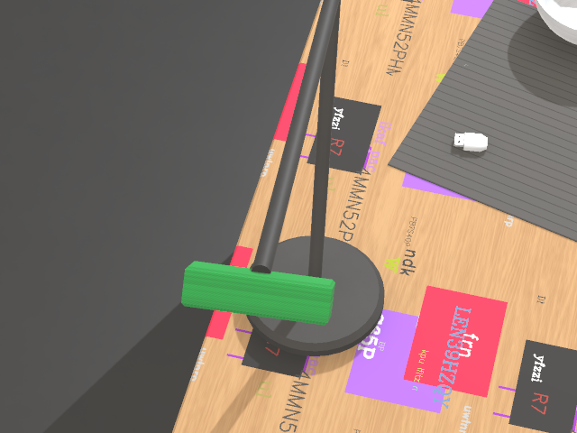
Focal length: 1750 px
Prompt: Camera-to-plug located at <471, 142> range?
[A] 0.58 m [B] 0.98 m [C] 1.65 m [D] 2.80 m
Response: [C]

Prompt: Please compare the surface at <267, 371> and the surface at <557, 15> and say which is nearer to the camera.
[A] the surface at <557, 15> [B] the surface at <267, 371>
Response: [B]

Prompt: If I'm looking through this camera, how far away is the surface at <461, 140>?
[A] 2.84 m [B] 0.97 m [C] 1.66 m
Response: [C]

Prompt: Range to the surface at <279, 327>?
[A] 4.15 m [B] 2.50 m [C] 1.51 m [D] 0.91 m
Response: [C]

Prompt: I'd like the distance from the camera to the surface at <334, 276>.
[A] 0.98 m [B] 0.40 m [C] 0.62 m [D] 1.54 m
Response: [D]

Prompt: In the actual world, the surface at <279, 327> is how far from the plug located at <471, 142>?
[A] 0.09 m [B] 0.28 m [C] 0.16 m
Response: [B]

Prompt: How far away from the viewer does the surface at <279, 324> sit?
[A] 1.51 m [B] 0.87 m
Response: [A]

